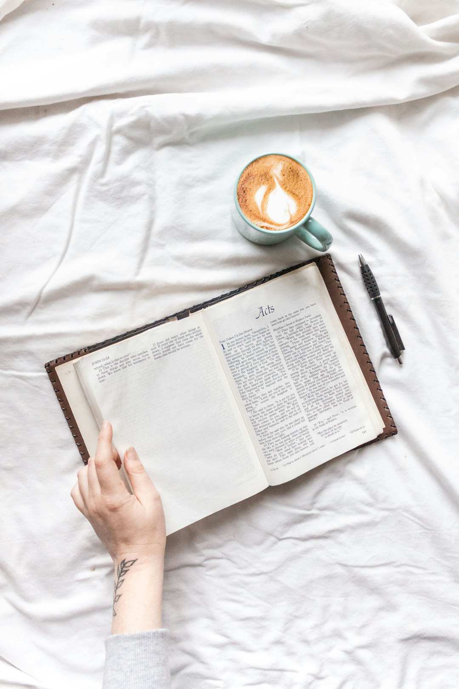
[request] teleop here, will the book page at (292, 373) fit between the pads at 40 cm open? Return a boolean.
[reply] true
[request] Quick one: depth of the black ballpoint pen? Use centimetres.
[reply] 74.1
[request] Length of the open book? Use centimetres.
[reply] 35.0
